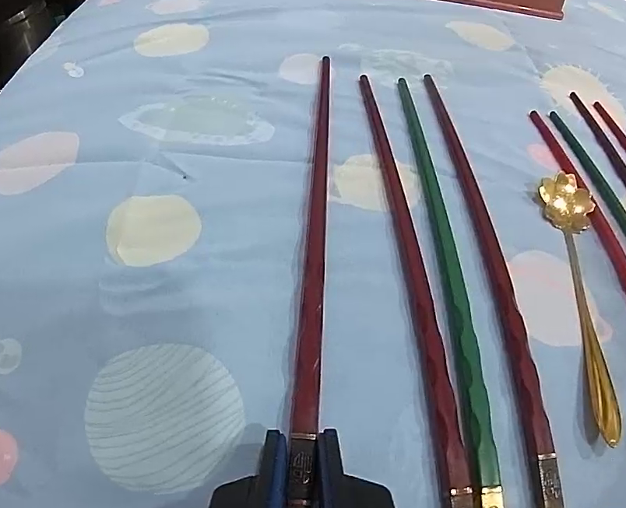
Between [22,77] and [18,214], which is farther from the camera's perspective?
[22,77]

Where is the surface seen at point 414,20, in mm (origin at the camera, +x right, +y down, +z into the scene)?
(70, -163, 299)

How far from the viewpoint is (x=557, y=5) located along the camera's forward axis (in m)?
0.349

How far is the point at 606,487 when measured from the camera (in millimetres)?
118

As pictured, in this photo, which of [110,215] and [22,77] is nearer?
[110,215]

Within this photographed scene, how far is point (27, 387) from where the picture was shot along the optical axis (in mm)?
128

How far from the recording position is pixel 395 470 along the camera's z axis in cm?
12.2

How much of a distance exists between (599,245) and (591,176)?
0.047 m

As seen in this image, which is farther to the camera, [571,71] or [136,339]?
[571,71]

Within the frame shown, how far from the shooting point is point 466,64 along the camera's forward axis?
0.264 meters

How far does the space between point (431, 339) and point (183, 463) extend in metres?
0.084

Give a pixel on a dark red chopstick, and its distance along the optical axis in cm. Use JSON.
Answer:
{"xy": [314, 249], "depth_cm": 16.7}

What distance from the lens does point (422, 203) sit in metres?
0.186

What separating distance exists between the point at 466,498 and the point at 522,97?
22.1 centimetres

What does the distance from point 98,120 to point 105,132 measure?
1.3cm

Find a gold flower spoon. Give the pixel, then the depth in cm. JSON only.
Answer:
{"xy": [584, 297], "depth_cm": 16.4}

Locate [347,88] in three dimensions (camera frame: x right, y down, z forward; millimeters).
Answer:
(18, -85, 235)

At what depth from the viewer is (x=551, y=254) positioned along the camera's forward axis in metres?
0.176

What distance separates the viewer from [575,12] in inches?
14.98
